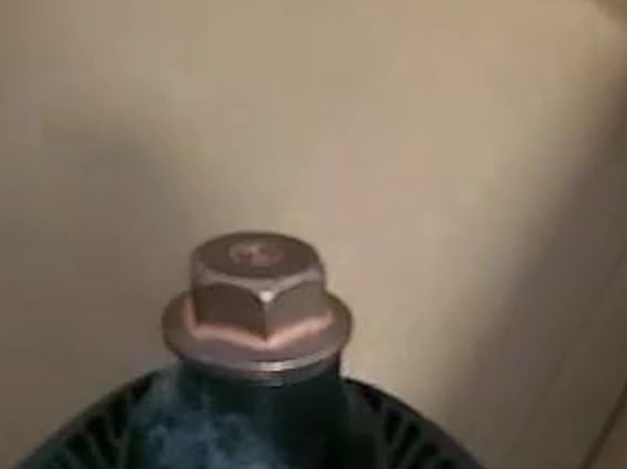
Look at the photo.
depth from camera for the spot at 317,409
(Unit: centimeters) Format: JSON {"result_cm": 10.7}
Estimate the extra distance from the camera to the spot at 27,55 compared with the spot at 42,454. (Unit: centimeters) Format: JSON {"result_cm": 7.4}
Distance between the spot at 125,295 and the spot at 438,402 please
(Unit: centimeters) Format: JSON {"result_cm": 5.6}
What is the distance between the camera and the spot at 125,295 (centimeters)? Format: JSON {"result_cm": 16.8}
The spot at 254,286 and the spot at 438,402: which one is nearer to the camera? Format: JSON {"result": "spot at 254,286"}
